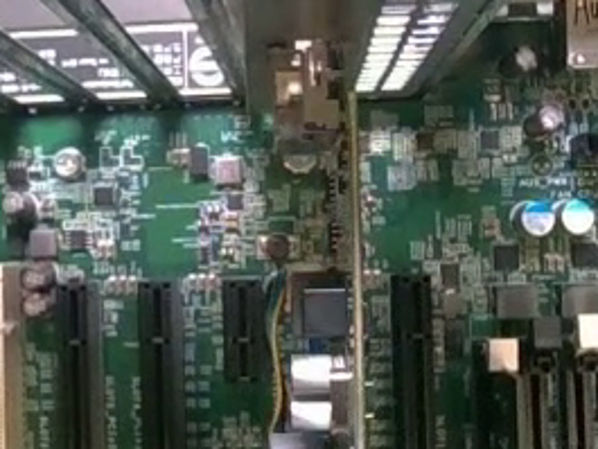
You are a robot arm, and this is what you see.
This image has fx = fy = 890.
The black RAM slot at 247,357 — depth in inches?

8.4 in

